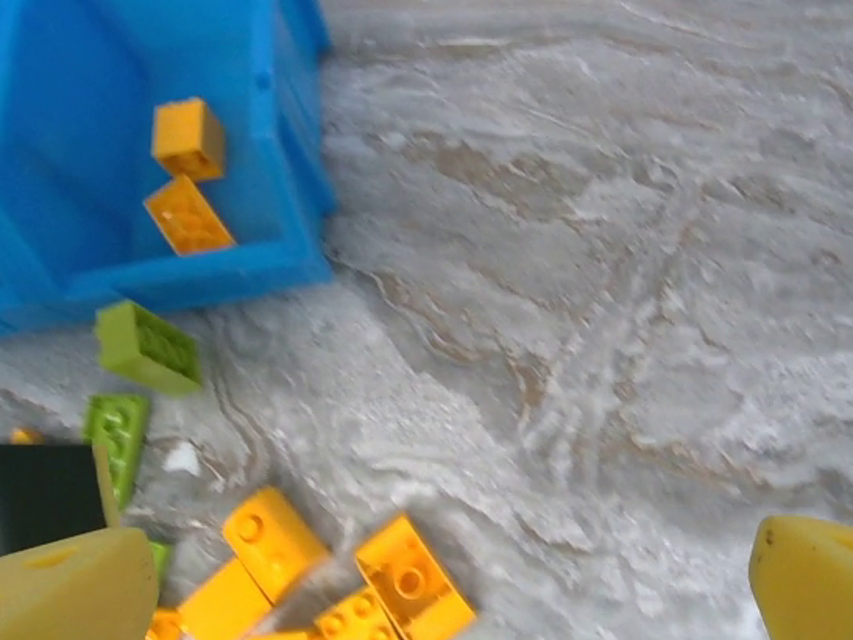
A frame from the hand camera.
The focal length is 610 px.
If this photo were flipped left-to-right, on which side would the green brick at pixel 144,350 appear, right or left? Answer: right
Which answer, right or left, is the mistaken side of the gripper where the green brick at pixel 144,350 sits in the camera view? Answer: right
